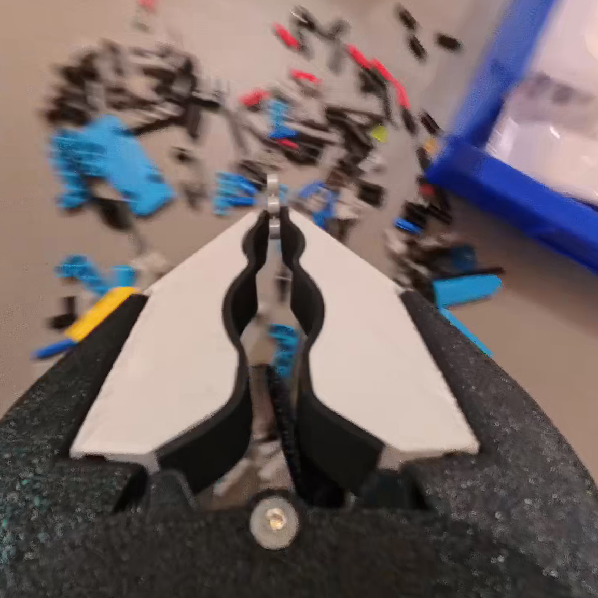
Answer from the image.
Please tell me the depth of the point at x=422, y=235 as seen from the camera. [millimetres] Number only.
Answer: 247
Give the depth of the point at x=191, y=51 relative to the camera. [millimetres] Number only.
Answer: 228
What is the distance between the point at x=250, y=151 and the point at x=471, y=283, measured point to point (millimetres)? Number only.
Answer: 147
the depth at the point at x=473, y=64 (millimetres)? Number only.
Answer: 248
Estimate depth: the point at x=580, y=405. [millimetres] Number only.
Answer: 261
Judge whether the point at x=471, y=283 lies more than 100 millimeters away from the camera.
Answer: yes
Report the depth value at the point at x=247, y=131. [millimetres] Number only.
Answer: 232
